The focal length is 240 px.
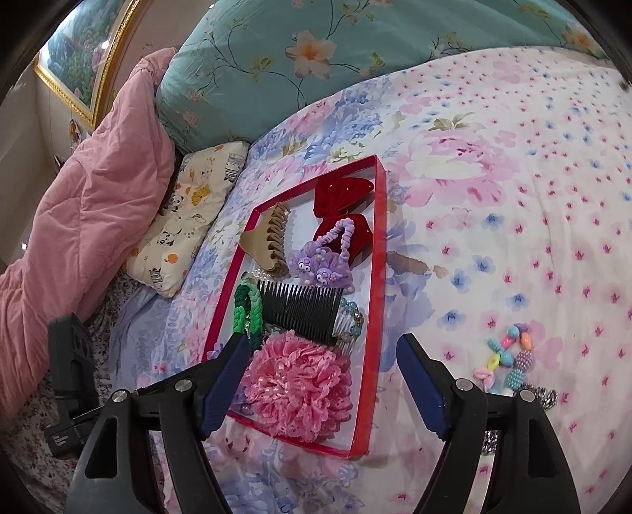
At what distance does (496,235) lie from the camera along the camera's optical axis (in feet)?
0.52

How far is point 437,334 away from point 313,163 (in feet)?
1.05

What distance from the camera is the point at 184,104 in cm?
46.2

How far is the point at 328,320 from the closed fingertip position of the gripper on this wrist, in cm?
4.7

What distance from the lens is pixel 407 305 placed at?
181mm

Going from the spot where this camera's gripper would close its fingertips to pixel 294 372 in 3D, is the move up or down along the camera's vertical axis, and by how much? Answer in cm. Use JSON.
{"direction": "down", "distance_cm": 3.6}

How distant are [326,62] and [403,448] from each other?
0.56m

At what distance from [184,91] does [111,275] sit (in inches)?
19.61

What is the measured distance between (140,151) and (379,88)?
0.59 m

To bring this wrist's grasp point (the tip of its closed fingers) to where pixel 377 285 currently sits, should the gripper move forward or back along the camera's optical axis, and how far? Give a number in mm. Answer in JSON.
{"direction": "forward", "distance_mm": 54}

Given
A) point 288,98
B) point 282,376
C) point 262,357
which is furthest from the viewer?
point 288,98

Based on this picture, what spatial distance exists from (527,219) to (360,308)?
0.551 feet

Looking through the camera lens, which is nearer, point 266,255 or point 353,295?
point 353,295

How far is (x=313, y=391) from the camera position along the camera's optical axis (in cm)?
15.8

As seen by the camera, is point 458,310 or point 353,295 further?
point 353,295

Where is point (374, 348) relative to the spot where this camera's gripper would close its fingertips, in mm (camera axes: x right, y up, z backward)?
(37, -18, -35)

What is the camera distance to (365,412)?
142 mm

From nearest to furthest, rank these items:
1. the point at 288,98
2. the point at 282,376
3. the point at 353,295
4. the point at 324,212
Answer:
the point at 282,376 < the point at 353,295 < the point at 324,212 < the point at 288,98

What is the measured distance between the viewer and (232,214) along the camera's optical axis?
0.48 m

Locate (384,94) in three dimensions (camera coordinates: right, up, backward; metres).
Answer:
(0.108, 0.300, -0.325)

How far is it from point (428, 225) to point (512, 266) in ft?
0.28

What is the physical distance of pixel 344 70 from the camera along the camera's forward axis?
342 mm

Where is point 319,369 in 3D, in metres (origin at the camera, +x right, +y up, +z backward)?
(-0.001, -0.071, -0.165)

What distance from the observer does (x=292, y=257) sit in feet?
0.79

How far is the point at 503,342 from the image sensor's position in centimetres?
12.6

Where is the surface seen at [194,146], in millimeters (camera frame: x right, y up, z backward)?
(-395, 390, -616)

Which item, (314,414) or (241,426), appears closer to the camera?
(314,414)
